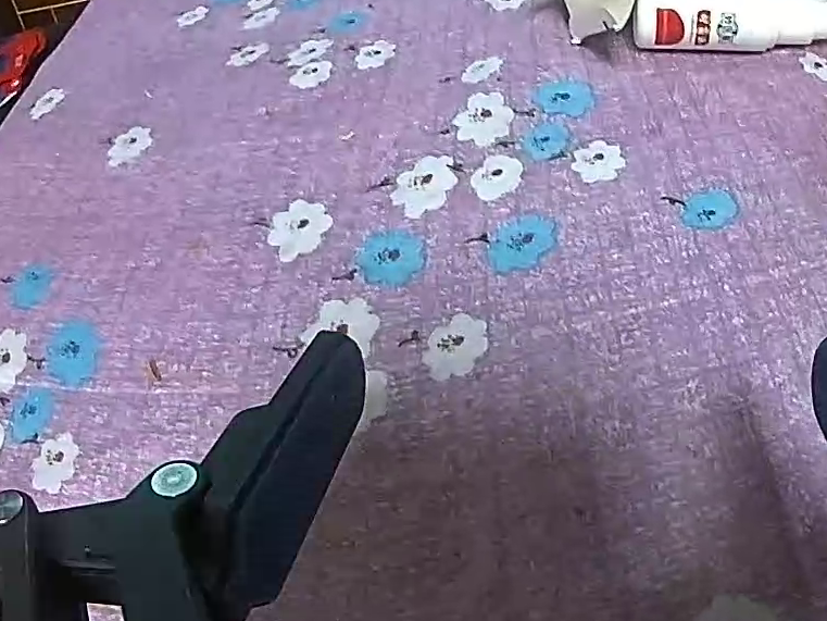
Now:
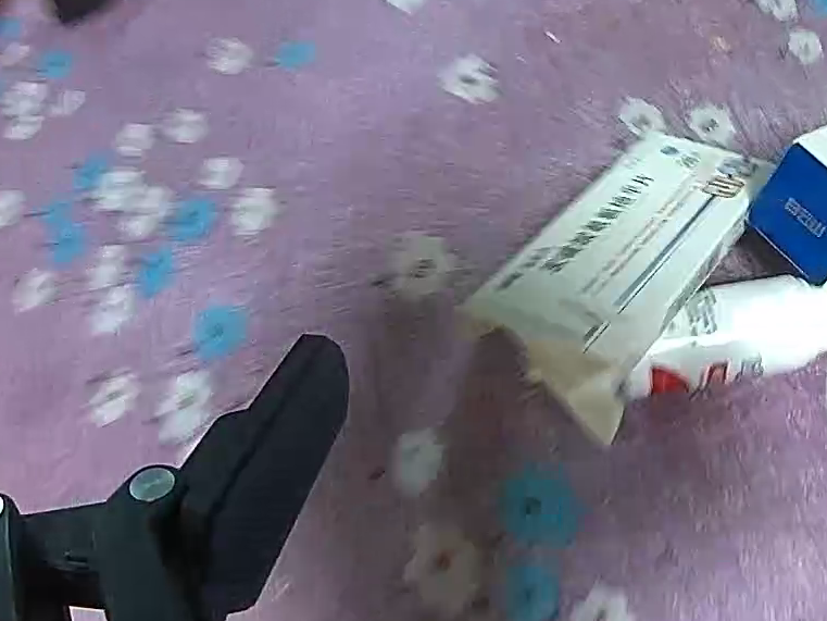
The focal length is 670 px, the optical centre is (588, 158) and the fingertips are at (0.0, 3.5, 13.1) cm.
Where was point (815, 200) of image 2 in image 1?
out of view
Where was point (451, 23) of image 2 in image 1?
out of view
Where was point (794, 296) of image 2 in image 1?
out of view
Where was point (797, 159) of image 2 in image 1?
out of view
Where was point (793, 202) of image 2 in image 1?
out of view
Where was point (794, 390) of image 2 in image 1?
[766, 68]
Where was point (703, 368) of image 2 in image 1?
[693, 12]
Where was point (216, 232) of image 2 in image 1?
out of view
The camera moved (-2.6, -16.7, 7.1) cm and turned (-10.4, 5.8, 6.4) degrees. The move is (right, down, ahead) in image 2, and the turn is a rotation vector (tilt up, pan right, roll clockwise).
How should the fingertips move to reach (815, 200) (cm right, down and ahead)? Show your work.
In image 1: out of view, so can't triangulate
Depth ~ 18.6 cm
Right of the camera ~ 6.6 cm
Down from the camera ~ 1.2 cm
From the fingertips = (right, down, depth) - fingertips = (6.6, 1.2, 18.6) - (0.0, 3.5, 13.1) = (6.6, -2.3, 5.5) cm
Between the fingers? no
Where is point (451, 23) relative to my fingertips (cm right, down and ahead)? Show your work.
In image 1: out of view, so can't triangulate
Depth ~ 30.8 cm
Right of the camera ~ -6.5 cm
Down from the camera ~ -6.4 cm
From the fingertips = (right, down, depth) - fingertips = (-6.5, -6.4, 30.8) - (0.0, 3.5, 13.1) = (-6.5, -9.9, 17.7) cm
Between the fingers? no
